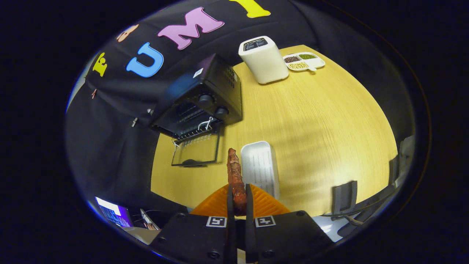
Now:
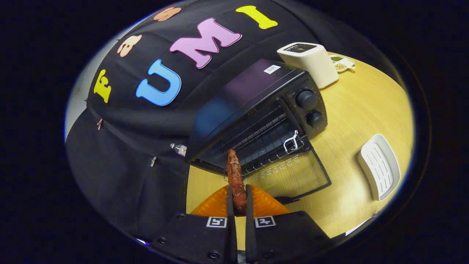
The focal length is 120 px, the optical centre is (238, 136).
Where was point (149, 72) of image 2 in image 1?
[139, 52]
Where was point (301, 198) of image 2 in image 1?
[207, 165]
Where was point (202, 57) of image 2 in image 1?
[183, 41]
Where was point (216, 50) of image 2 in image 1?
[197, 35]
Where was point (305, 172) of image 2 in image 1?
[214, 147]
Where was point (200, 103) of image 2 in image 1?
[177, 77]
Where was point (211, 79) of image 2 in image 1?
[188, 58]
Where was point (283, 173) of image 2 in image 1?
[203, 144]
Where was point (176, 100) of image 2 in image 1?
[159, 73]
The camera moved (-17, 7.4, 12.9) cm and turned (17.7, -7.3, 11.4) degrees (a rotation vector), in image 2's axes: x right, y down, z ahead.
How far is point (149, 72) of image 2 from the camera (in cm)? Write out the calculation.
In image 1: (139, 52)
Lens distortion: too large to triangulate
Depth ~ 48.9 cm
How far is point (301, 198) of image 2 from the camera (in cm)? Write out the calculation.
In image 1: (207, 165)
Lens distortion: too large to triangulate
Depth ~ 21.2 cm
